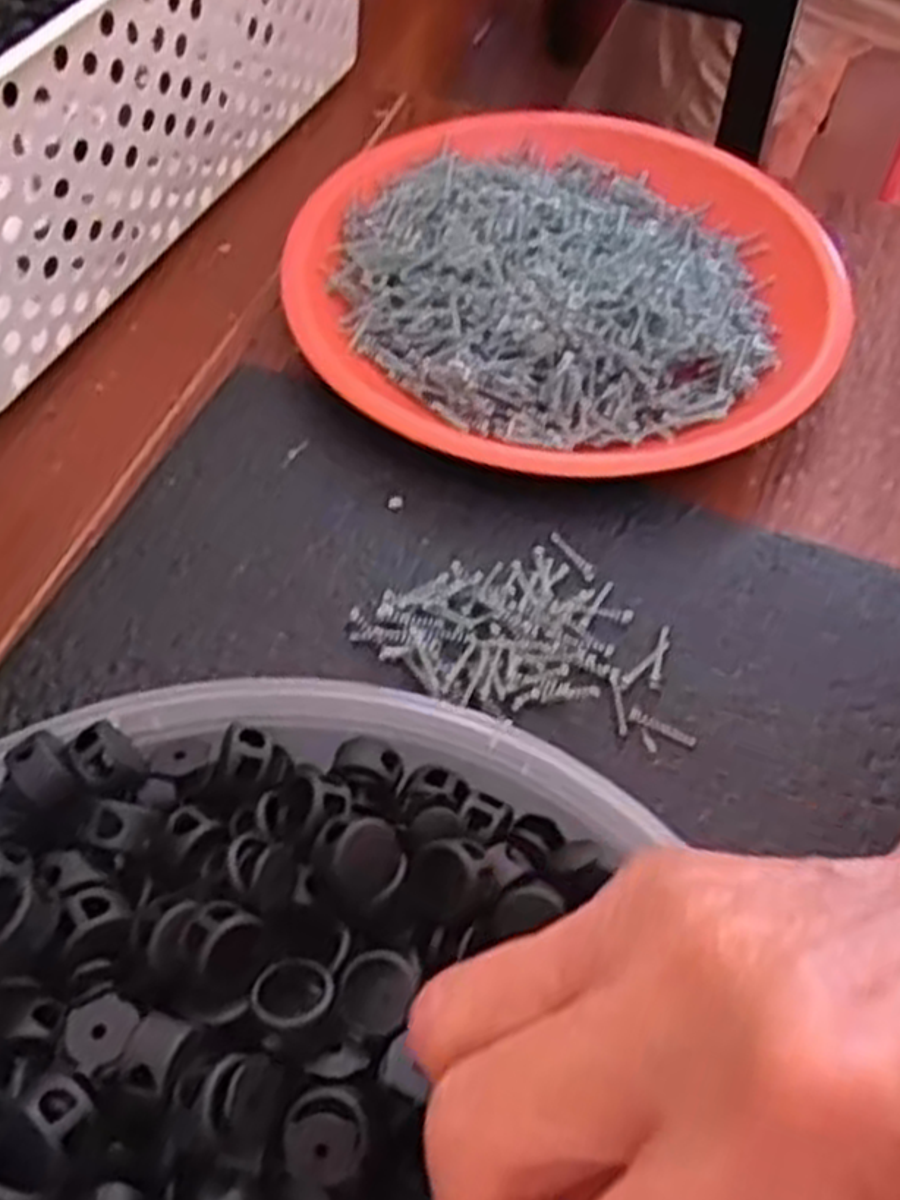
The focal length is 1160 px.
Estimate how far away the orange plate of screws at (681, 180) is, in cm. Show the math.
Edge pixels: (279, 296), (853, 296)
True size ≈ 20.6 cm
Size in the image = 853 − 279 = 574 px
Distance = focal length × true size ÷ size in the image = 1160 × 20.6 ÷ 574 = 41.6 cm
